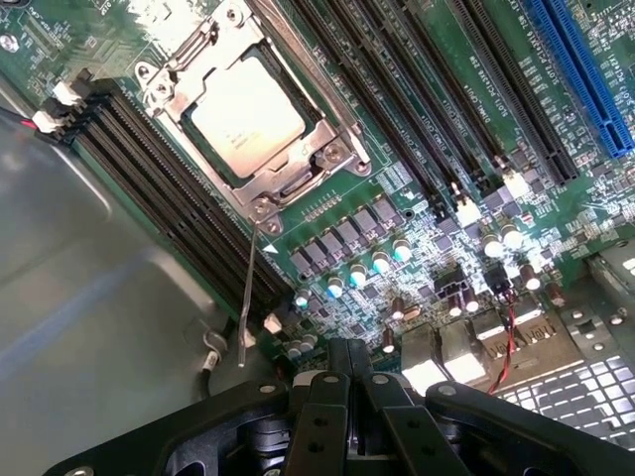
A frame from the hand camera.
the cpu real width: 43 millimetres
